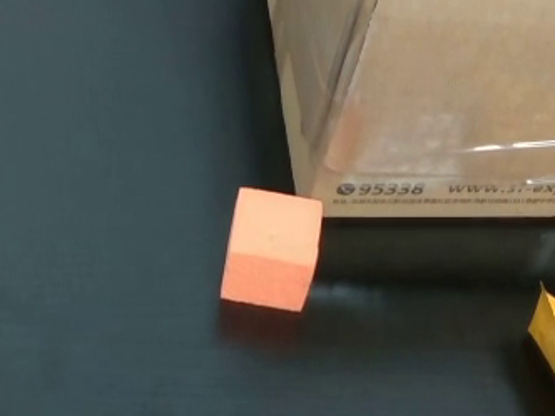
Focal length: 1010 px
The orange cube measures 4 centimeters across.
